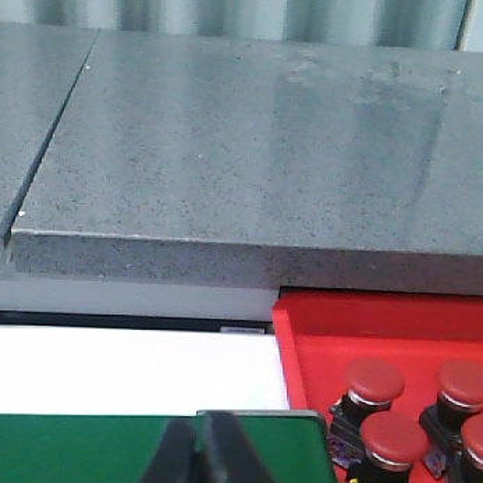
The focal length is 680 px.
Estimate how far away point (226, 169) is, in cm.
63.8
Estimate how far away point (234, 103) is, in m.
0.791
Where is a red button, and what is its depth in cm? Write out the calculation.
Pixel: (375, 380)
Edges: (347, 380), (402, 380)
Size in pixels = 402 - 347 = 55 px
Actual size: about 3.5 cm
Depth = focal length * actual size / size in pixels = 680 * 3.5 / 55 = 43.3 cm
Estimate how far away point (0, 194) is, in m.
0.567
